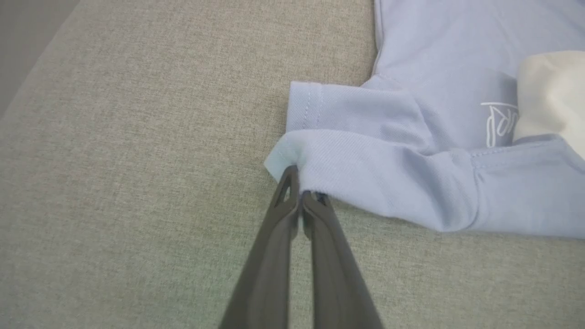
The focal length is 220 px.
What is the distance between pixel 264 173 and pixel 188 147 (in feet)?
0.155

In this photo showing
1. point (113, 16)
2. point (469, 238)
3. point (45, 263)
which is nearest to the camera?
point (45, 263)

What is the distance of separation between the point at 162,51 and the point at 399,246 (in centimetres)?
19.5

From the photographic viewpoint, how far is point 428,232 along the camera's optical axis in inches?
5.19

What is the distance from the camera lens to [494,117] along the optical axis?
0.519 feet

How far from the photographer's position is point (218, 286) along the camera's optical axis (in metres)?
0.116

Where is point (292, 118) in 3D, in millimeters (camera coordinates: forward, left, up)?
(137, -1, 23)

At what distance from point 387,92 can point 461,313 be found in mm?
136

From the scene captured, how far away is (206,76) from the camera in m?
0.146

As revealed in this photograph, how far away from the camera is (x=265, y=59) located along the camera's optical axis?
15.3 cm

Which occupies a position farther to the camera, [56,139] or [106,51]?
[106,51]

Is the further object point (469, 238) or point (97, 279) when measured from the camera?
point (469, 238)

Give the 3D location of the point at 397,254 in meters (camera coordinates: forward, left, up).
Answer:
(0.127, -0.061, -0.056)

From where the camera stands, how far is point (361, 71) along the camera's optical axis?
0.522 feet

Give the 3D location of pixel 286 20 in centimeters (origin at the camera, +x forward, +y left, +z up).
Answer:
(16.6, 0.3, 10.1)

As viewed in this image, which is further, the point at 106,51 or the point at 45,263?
the point at 106,51

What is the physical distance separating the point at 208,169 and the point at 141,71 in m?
0.082

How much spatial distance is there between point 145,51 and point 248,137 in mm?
96

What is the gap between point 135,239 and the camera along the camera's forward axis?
118 millimetres

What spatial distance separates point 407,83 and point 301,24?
0.088m

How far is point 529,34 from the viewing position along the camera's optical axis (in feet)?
0.601

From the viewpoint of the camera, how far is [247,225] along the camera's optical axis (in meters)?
0.124

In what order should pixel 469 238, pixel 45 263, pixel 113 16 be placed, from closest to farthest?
pixel 45 263 → pixel 469 238 → pixel 113 16
